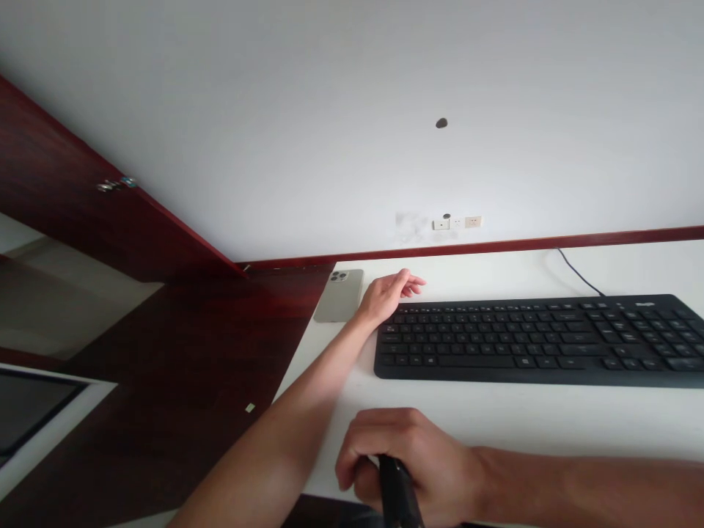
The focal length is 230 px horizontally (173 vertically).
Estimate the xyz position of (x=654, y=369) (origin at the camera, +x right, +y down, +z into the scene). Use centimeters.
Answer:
(33.8, 15.7, 20.5)

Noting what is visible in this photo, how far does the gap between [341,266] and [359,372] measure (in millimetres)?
298

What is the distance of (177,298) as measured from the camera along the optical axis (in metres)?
1.818

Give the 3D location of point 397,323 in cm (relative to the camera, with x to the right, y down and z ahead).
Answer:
(7.5, 12.6, 35.7)

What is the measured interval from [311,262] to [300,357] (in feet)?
4.690

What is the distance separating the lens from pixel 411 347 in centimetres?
31.6

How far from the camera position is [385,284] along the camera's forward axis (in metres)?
0.363

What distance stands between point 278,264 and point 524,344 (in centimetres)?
186.9

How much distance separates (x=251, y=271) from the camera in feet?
6.635

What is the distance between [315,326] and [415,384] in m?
0.212

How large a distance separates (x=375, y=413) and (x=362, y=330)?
0.419ft

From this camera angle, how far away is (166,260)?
186.8 cm

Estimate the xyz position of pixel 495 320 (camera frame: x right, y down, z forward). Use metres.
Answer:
(0.211, 0.110, 0.306)

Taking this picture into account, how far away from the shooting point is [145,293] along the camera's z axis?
2292mm

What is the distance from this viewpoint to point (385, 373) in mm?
308

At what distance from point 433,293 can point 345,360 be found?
0.197 meters

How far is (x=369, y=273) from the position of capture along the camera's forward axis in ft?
1.645

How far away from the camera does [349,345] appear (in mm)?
322
